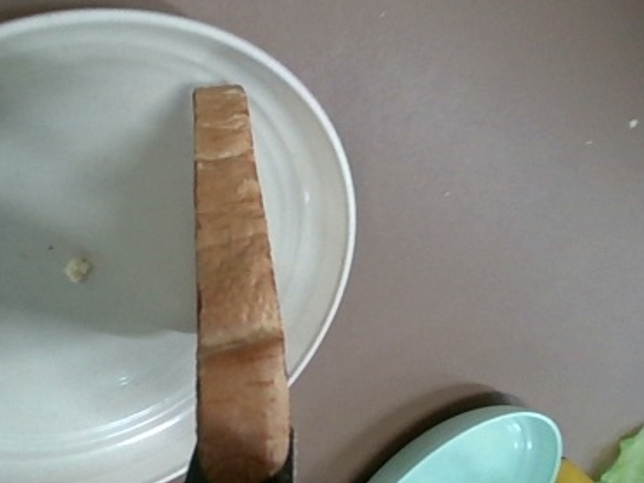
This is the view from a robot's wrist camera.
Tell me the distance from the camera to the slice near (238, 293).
About 0.15 meters
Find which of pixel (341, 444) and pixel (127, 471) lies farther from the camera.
Pixel (341, 444)
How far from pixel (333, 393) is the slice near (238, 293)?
About 0.23 meters
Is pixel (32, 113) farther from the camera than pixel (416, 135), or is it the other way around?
Pixel (416, 135)
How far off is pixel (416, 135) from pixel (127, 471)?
About 0.19 meters
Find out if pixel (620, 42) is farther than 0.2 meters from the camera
Yes
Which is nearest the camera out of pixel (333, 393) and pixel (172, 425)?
Pixel (172, 425)
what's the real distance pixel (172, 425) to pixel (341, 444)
About 0.13 meters
